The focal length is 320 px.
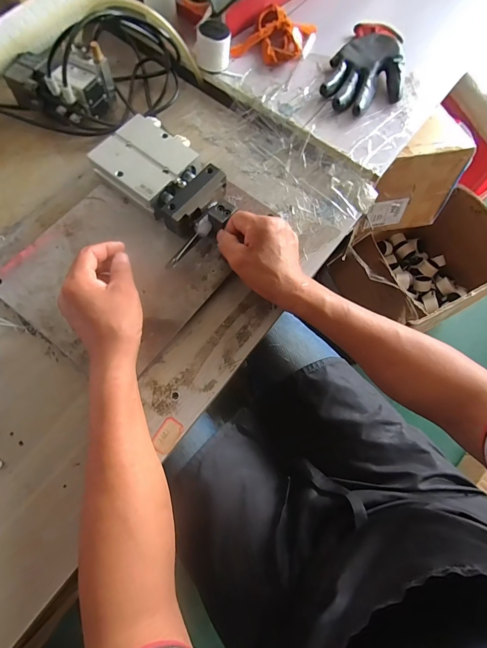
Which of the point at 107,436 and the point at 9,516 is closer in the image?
the point at 107,436

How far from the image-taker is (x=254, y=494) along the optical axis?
0.461 m

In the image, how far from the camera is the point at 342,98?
1.629 feet

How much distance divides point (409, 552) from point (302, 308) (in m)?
0.238

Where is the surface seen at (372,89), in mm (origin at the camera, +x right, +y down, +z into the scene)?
(203, -369, 508)

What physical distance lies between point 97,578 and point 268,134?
576 mm

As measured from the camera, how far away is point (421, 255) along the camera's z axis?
45.52 inches

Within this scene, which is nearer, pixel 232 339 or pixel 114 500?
pixel 114 500

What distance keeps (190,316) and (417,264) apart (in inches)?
38.60

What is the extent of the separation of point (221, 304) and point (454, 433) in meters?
0.308

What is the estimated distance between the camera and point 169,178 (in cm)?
41.5

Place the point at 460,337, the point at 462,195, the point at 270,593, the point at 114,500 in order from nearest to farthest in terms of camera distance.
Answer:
the point at 114,500 < the point at 270,593 < the point at 462,195 < the point at 460,337

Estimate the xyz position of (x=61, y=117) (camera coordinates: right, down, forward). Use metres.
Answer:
(-0.266, -0.303, 0.475)

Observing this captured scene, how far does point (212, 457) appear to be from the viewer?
0.472 m

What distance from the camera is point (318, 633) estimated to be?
256 millimetres

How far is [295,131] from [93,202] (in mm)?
315

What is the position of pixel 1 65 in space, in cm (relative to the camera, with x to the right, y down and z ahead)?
(-34.2, -36.6, 45.8)

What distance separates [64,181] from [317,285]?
1.281 feet

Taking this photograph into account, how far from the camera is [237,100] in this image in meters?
0.513

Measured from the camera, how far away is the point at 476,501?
0.442 meters

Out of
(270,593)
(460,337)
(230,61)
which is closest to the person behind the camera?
(270,593)

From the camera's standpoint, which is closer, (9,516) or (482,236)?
(9,516)

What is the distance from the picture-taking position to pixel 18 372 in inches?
14.80
